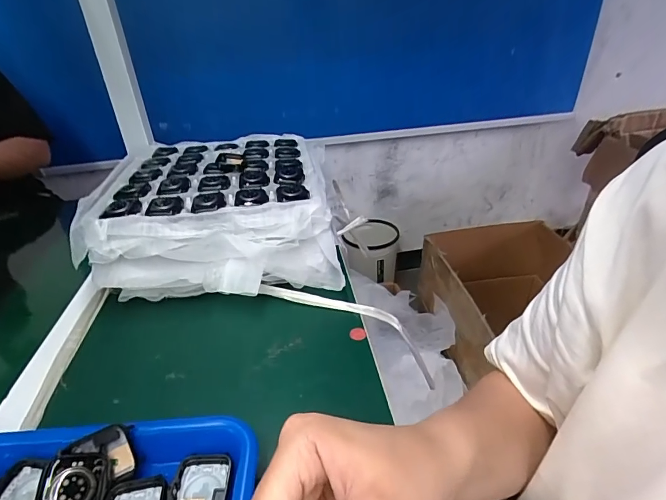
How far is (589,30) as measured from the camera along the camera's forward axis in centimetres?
120.5

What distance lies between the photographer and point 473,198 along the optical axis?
1.31 m

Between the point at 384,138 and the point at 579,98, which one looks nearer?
the point at 384,138

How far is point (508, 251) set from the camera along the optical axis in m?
1.00

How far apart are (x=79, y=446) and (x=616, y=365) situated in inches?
13.03

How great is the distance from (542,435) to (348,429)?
0.617 feet

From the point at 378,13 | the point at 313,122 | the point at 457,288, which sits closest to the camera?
the point at 378,13

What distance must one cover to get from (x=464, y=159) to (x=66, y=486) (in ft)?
3.93

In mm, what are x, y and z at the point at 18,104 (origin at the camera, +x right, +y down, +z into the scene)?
(-803, -371, 1003)

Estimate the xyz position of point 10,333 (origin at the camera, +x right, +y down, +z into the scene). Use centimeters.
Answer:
(-69.7, 17.9, 84.9)

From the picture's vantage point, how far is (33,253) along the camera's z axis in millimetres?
1089

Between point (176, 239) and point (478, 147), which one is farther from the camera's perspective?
point (478, 147)

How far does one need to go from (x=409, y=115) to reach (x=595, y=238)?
1053mm

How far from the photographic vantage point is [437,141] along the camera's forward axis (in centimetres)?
112.5

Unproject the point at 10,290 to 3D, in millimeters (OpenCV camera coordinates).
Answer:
(-836, 105, 1018)

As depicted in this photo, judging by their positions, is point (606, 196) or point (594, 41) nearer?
point (606, 196)

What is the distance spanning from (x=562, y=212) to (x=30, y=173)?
5.600 ft

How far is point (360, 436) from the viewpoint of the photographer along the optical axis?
7.35 inches

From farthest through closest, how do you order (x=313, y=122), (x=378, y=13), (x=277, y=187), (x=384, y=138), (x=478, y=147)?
(x=478, y=147) > (x=384, y=138) > (x=313, y=122) > (x=378, y=13) > (x=277, y=187)

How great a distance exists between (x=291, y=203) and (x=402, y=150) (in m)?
0.76

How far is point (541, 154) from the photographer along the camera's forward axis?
130.5 centimetres

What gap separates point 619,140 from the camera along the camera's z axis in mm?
1157

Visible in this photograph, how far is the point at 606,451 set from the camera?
0.695ft
